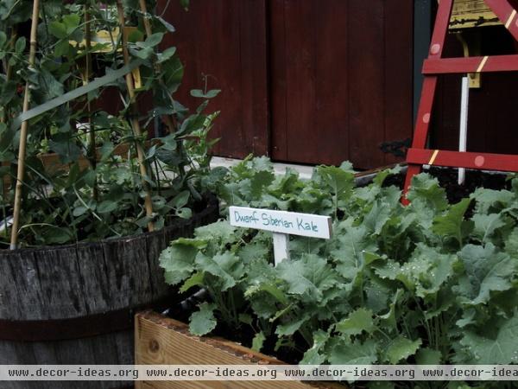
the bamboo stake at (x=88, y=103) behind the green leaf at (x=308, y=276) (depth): 32 centimeters
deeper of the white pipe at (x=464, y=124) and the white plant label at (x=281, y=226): The white pipe
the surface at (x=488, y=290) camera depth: 172 centimeters
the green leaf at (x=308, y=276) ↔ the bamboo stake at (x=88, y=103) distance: 72 centimeters
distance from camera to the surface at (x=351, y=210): 228 centimeters
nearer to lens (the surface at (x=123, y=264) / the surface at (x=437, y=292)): The surface at (x=437, y=292)
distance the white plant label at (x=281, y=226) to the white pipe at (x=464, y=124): 133 centimeters
